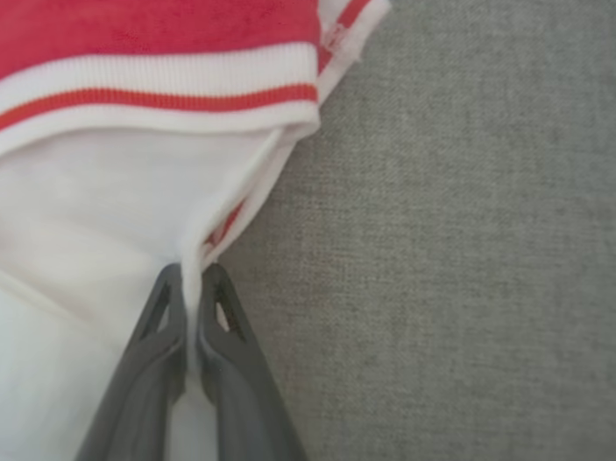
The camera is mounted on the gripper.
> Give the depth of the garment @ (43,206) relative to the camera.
About 8.5 cm
